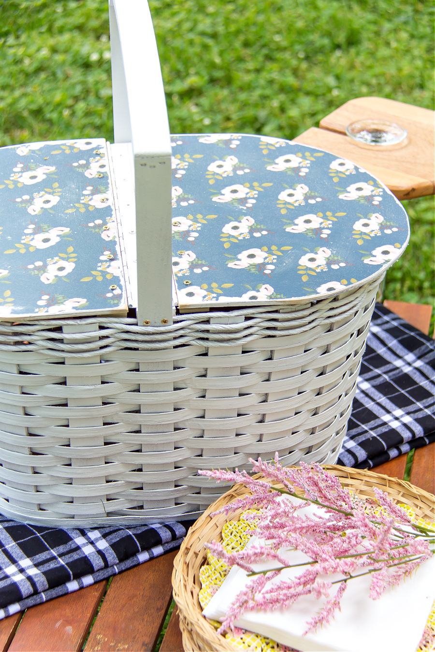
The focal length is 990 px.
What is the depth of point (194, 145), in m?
0.95
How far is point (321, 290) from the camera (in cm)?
76.5
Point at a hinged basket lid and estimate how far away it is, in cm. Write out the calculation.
Position in the image: (275, 221)
Edges: (173, 214), (408, 231)
Span in pixels = √((408 − 173)² + (231 − 214)²) = 236 px
True span ≈ 19.9 cm
Depth = focal length × true span / span in pixels = 990 × 19.9 / 236 = 83.5 cm
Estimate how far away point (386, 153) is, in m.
1.12
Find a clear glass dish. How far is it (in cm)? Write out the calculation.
Position in the image: (375, 132)
Edges: (345, 130), (407, 134)
Span in pixels = √((407 − 345)² + (134 − 130)²) = 62 px
True span ≈ 7.3 cm
Depth = focal length × true span / span in pixels = 990 × 7.3 / 62 = 116.6 cm
